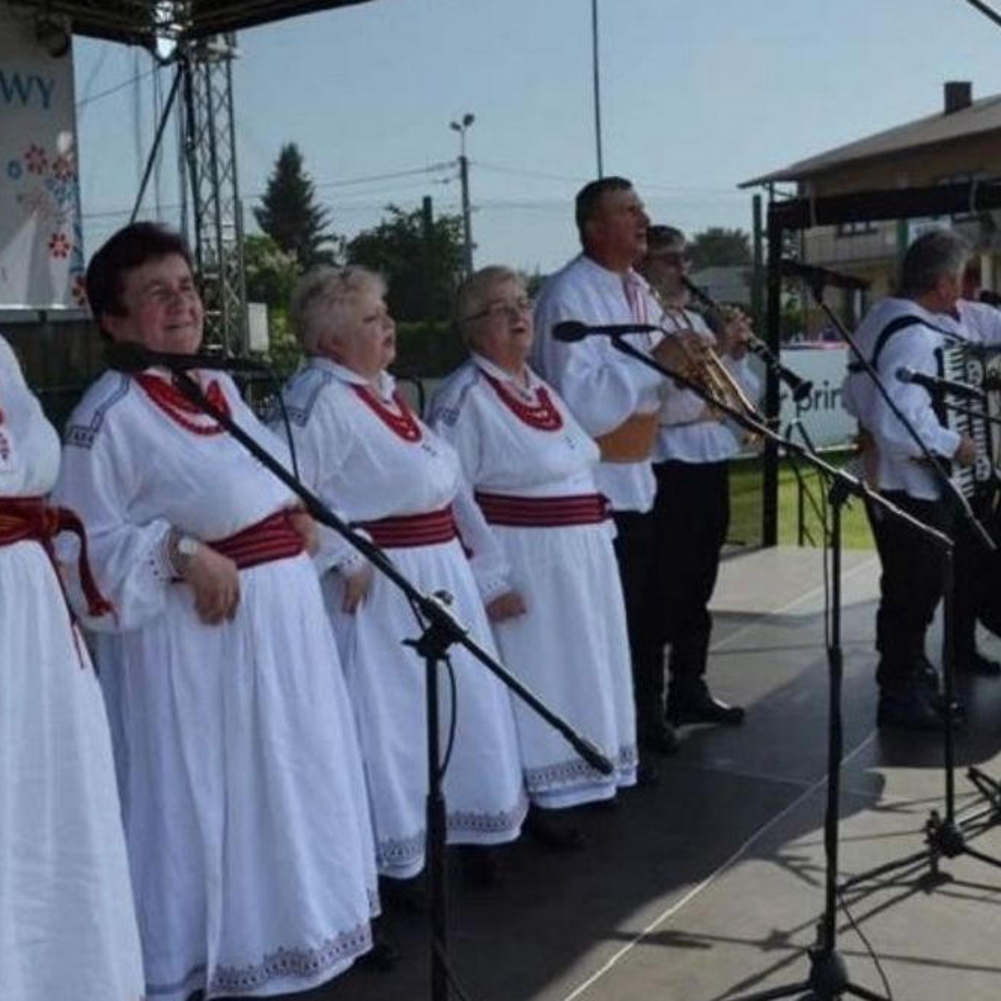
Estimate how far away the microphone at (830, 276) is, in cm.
372.9
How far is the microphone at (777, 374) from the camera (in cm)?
346.2
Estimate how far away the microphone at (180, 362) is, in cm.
199.0
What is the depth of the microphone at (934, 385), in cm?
354.7
